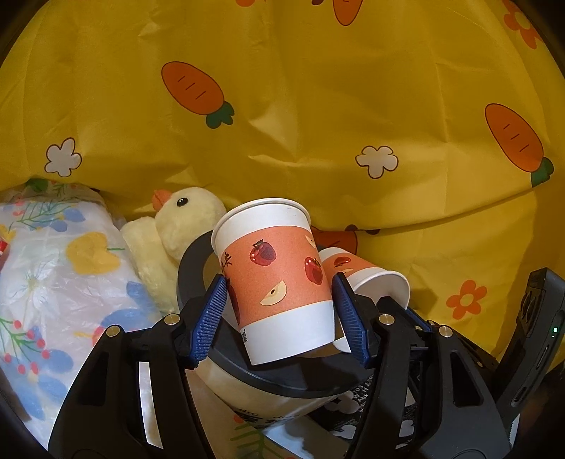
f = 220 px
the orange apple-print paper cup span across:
5 cm
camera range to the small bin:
10 cm
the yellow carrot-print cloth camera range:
29 cm
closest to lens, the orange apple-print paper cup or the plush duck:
The orange apple-print paper cup
